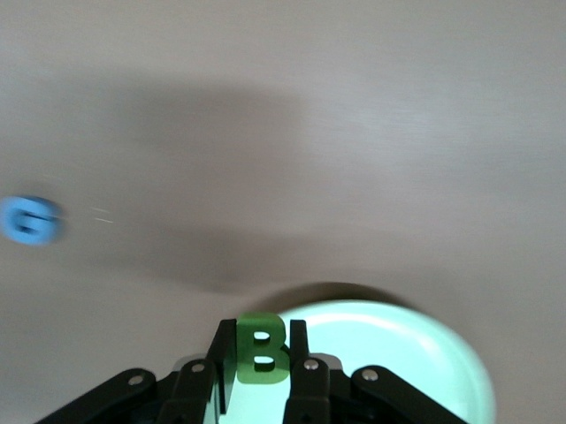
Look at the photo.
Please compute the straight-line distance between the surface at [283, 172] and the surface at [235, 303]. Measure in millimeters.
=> Around 97 mm, point to point.
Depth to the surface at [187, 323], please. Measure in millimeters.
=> The surface at [187, 323] sits about 242 mm away.
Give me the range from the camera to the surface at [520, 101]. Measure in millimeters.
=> It's about 204 mm away.
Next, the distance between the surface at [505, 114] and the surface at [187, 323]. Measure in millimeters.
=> Best guess: 248 mm.
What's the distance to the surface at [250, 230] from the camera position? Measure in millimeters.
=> That's 225 mm.
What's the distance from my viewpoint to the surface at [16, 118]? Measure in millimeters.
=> Approximately 207 mm.
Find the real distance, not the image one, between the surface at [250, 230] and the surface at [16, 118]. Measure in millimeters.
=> 158 mm or so.
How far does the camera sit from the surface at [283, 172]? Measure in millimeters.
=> The depth is 215 mm.
